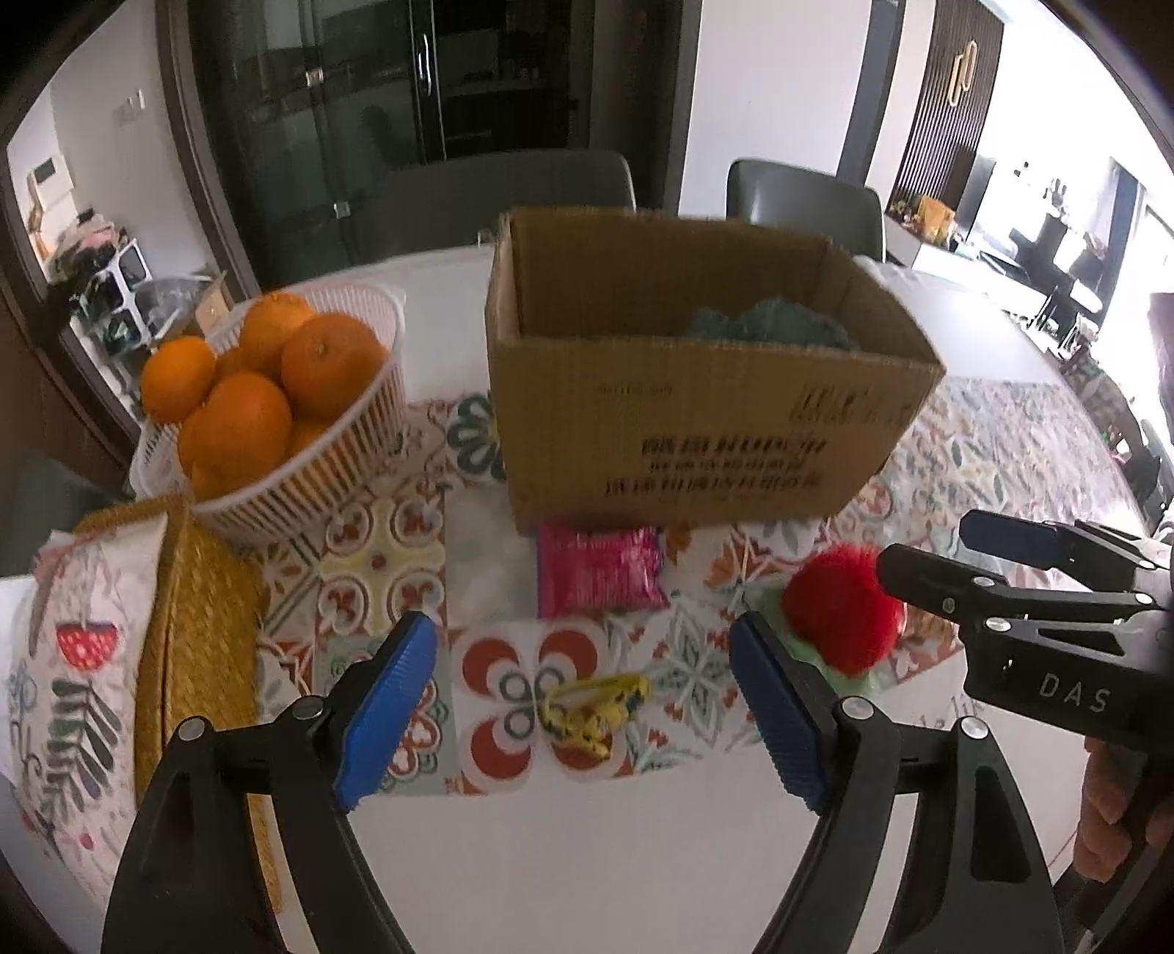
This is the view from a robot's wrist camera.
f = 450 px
Operator: With the photo rotated by one half turn, is the red snack packet seen at column 585, row 571 to the left or right of the red pompom?
1) right
2) left
Robot: 1)
Operator: Should I tell someone to clear more table space for the red snack packet seen at column 585, row 571 than for the cardboard box seen at column 625, row 422?
1) yes
2) no
Robot: 2)
Operator: If something were placed exactly halfway between the red snack packet seen at column 585, row 571 and the red pompom, would it appear to the right of the red snack packet seen at column 585, row 571?
1) yes
2) no
Robot: 1)
